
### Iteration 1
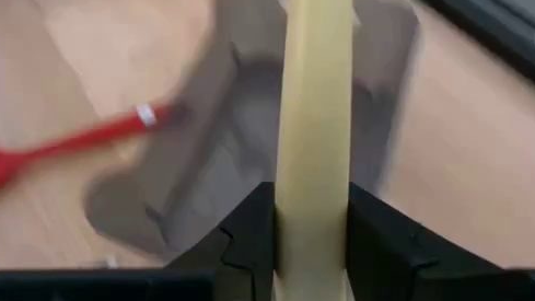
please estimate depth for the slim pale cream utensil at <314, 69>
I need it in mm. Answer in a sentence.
It's roughly 84 mm from the lens.
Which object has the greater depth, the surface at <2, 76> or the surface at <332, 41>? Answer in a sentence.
The surface at <2, 76>, it's more distant.
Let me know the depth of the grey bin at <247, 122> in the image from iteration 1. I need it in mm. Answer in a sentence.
That's 283 mm.
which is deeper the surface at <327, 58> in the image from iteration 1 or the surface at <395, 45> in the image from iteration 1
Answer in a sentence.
The surface at <395, 45> in the image from iteration 1 sits farther back.

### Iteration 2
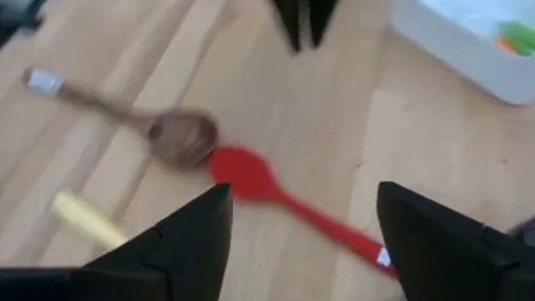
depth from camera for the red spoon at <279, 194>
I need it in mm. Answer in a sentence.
I'd estimate 306 mm.
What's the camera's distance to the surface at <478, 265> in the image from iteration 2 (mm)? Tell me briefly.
Maybe 63 mm.
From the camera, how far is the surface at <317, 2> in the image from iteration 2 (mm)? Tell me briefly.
About 279 mm from the camera.
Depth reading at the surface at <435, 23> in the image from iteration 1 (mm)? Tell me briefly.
319 mm from the camera.
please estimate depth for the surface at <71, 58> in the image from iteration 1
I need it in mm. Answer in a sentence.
Its depth is about 322 mm.
